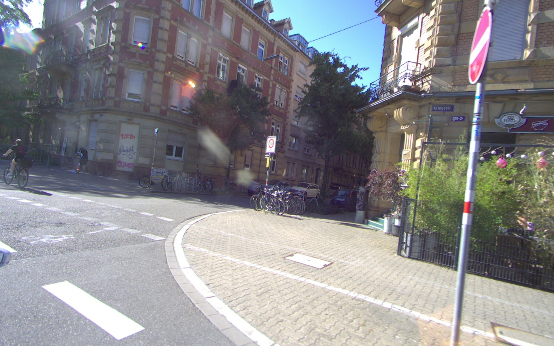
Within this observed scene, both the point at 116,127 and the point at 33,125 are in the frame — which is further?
the point at 33,125

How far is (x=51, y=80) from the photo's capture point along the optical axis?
26.0 meters

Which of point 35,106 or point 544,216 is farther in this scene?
point 35,106

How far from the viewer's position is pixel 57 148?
24284 millimetres

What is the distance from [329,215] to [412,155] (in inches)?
226

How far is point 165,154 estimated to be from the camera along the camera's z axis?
20548 mm

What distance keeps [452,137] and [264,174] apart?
22452 millimetres

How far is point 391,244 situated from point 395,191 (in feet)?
7.04

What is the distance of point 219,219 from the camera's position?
911 cm

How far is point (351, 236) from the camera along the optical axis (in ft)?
27.1

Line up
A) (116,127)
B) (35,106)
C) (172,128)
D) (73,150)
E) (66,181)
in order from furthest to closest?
(35,106) > (73,150) > (172,128) > (116,127) > (66,181)

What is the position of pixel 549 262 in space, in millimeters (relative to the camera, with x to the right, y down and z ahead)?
(5078, 1469, 5331)

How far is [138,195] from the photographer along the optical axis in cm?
1311

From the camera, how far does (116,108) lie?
19137 mm

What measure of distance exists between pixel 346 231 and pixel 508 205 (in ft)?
14.1

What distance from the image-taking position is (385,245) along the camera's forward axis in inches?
293

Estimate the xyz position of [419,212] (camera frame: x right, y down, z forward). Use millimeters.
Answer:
(3187, 679, 6446)

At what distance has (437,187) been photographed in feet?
19.8

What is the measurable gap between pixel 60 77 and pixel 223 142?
1480 cm

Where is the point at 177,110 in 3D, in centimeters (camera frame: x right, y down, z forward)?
(-751, -504, 2119)

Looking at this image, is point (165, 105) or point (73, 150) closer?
point (165, 105)

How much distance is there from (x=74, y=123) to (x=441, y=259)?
1032 inches

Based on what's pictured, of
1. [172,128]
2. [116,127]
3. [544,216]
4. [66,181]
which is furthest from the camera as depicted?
[172,128]
